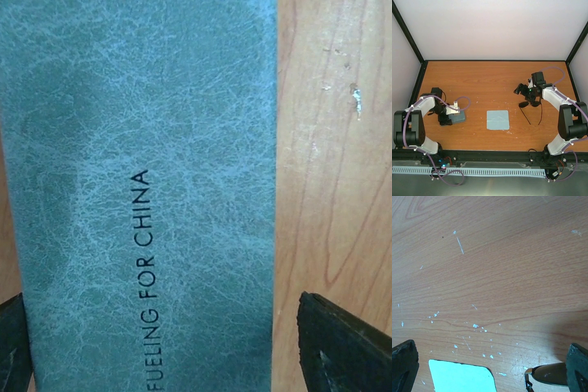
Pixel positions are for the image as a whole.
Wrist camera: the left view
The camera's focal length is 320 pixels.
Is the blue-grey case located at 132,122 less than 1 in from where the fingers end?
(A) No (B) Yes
(A)

